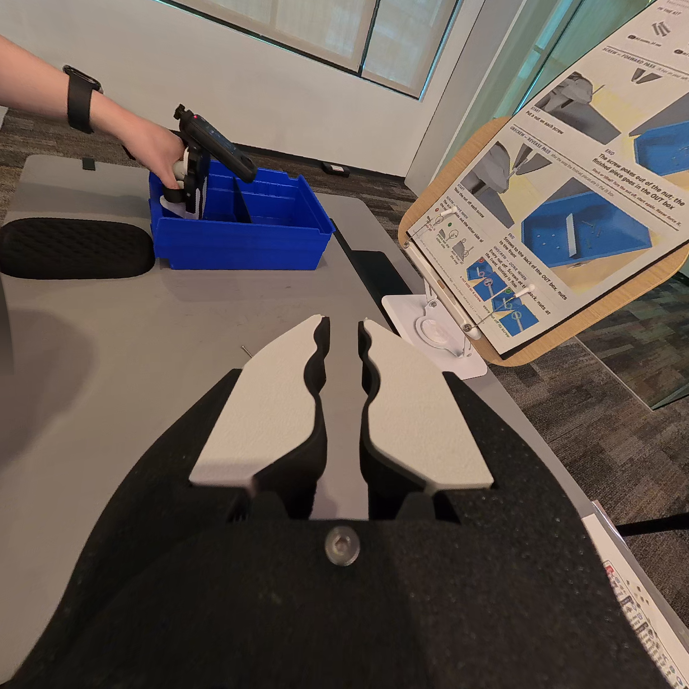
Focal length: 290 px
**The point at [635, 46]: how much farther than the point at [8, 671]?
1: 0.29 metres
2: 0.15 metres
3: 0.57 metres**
2

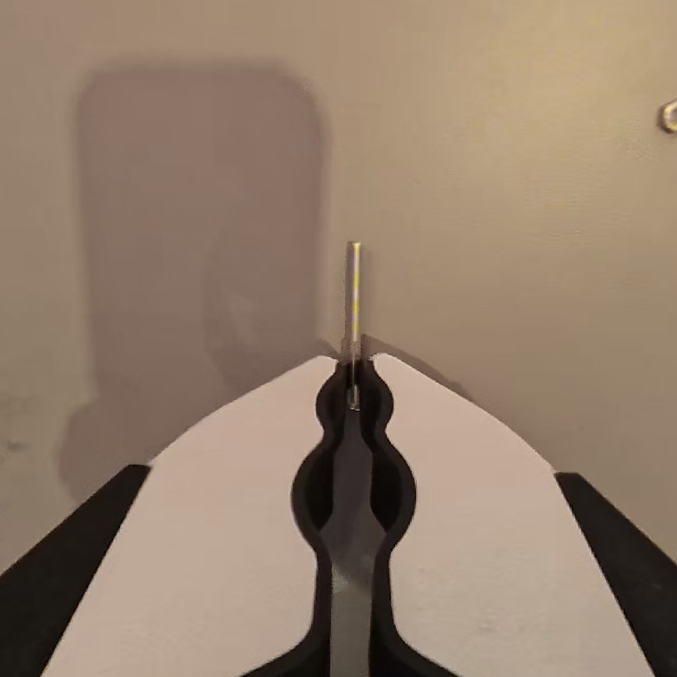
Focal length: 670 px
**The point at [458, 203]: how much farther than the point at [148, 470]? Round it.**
0.04 metres.

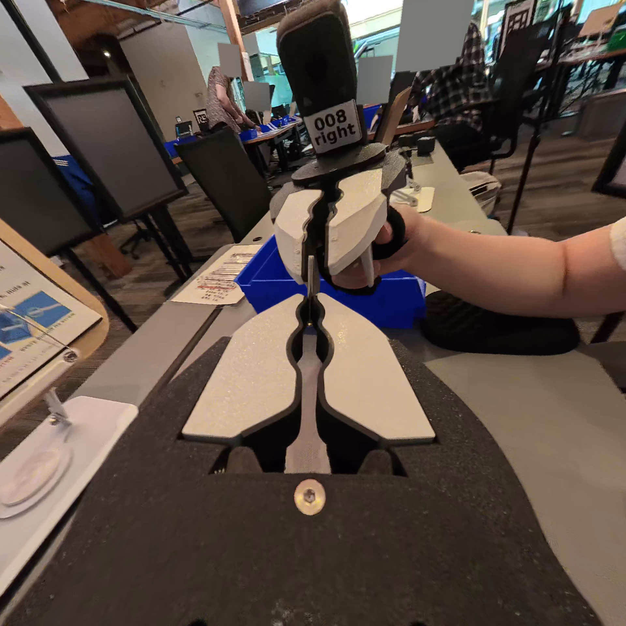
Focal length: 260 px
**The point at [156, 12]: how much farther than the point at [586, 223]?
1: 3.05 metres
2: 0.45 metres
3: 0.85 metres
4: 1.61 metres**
1

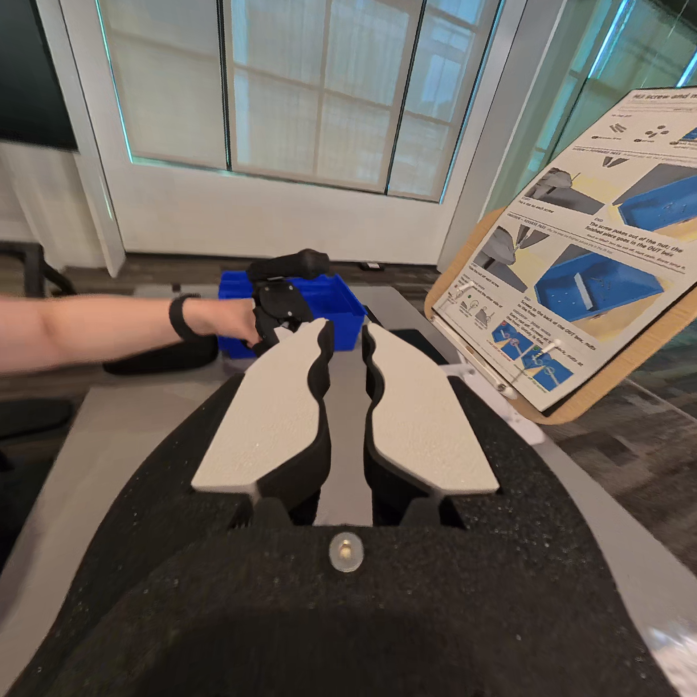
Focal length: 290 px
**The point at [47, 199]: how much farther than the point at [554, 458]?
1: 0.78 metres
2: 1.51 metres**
2

